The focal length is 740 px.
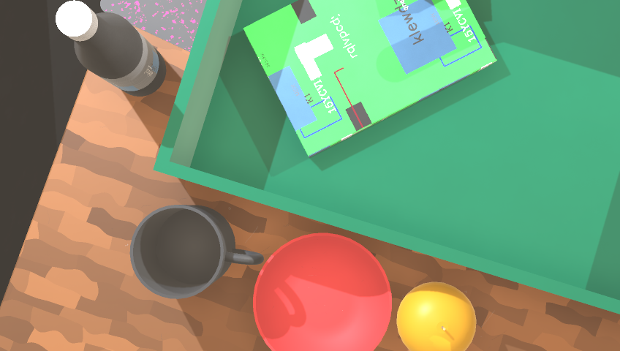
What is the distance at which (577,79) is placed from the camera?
32.78 inches

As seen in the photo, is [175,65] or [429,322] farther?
[175,65]

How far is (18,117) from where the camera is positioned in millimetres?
1328

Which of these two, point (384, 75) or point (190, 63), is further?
point (384, 75)

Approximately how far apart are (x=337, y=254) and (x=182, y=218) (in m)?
0.178

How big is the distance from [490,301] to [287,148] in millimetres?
284

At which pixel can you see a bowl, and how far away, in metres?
(322, 296), 0.823 metres

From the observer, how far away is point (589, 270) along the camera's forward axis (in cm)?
82.3

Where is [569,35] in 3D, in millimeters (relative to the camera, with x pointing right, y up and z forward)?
(293, 158, 835)

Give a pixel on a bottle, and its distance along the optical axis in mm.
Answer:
[112,49], 671 mm

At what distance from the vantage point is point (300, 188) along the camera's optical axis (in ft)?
2.719

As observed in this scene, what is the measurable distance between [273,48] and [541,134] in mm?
315

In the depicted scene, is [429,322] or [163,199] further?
[163,199]

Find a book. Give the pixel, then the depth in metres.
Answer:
(363, 60), 0.811 metres

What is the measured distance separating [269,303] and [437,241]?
0.199 m

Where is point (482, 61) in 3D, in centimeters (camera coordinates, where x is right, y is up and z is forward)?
(19.0, 12.5, 81.0)

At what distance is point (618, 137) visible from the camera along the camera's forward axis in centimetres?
83.0

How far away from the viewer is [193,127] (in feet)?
2.562

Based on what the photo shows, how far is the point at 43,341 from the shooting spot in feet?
2.711

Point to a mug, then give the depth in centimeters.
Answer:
(185,250), 82.6 centimeters

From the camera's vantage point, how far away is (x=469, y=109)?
832 millimetres
